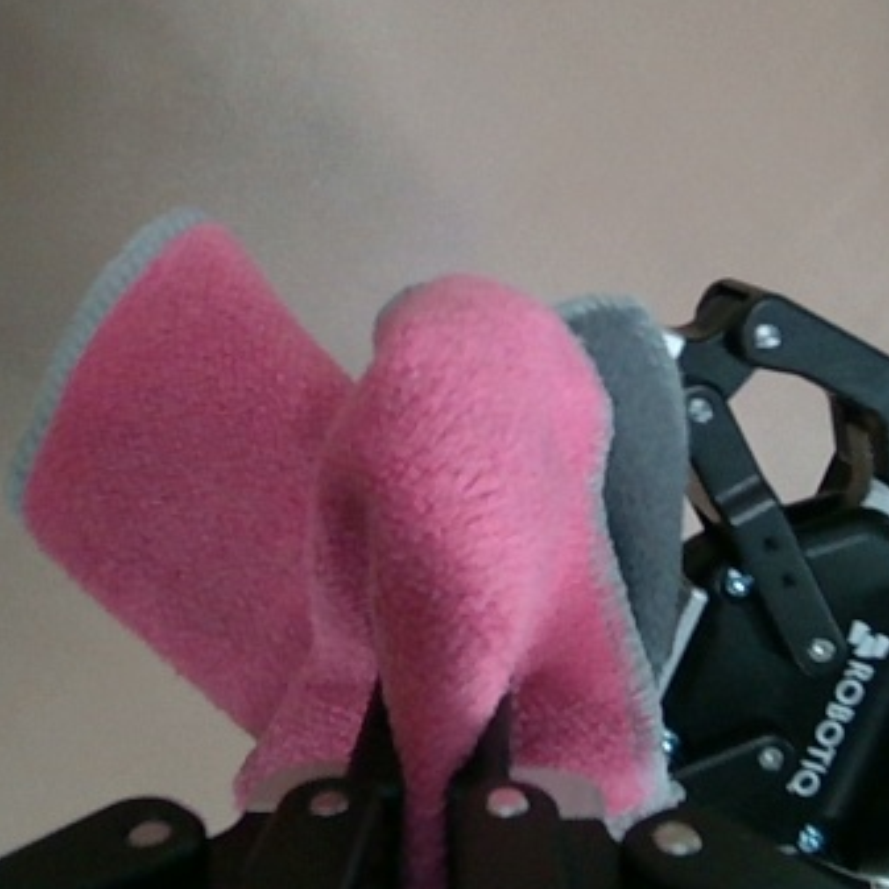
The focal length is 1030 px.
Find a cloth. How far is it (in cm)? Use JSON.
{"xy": [331, 576], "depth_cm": 14.7}
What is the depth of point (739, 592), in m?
0.208
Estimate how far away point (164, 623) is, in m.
0.169
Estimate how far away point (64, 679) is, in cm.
50.4
